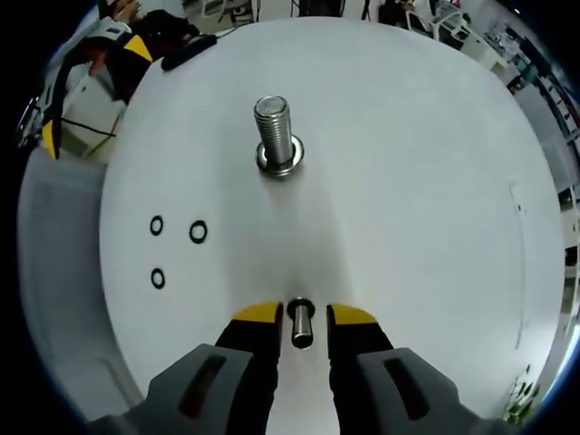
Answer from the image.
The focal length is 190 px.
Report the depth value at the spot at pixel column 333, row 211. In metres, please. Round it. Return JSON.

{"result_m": 0.14}

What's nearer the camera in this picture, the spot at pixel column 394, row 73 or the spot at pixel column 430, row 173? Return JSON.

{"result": "spot at pixel column 430, row 173"}

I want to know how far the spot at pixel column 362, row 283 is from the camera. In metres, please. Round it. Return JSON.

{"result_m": 0.13}

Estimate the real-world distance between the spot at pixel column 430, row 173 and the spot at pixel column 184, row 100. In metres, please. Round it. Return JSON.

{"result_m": 0.29}

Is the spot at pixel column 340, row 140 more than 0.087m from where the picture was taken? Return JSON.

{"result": true}

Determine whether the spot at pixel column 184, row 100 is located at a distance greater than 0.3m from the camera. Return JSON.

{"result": false}

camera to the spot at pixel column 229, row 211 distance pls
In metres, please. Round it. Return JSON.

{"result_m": 0.14}

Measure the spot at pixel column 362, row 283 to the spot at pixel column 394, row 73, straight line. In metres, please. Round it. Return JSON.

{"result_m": 0.27}

